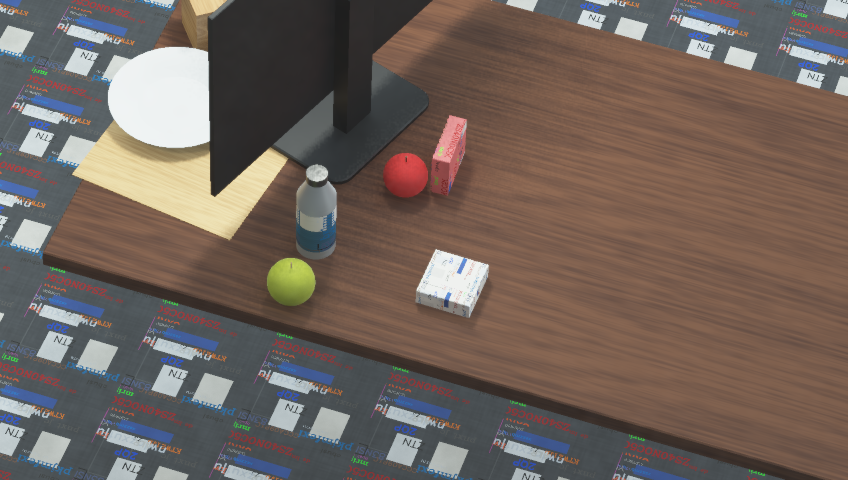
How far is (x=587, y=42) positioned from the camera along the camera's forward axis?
17.594 feet

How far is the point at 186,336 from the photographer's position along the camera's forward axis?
19.751 ft

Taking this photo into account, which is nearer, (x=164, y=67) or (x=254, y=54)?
(x=254, y=54)

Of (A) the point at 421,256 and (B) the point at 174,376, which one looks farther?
(B) the point at 174,376

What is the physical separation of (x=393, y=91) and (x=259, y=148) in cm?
28.4

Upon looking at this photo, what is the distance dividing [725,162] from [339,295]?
602mm

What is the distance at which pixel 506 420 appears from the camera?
19.456 ft

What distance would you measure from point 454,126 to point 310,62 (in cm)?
23.3

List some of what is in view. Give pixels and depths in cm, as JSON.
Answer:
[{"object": "bottle", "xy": [316, 215], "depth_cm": 500.8}]

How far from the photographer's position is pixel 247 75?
493.1cm

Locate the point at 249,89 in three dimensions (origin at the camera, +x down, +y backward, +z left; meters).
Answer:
(-0.202, -4.956, 0.235)

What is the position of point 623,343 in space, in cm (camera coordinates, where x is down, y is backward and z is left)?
(14.0, -500.1, -27.1)

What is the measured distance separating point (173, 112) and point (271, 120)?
0.233 meters

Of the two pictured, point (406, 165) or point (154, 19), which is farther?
point (154, 19)

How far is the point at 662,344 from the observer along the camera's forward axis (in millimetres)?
5002

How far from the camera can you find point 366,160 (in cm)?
518.5

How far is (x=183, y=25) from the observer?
5.357m

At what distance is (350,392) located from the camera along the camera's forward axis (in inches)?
234.51
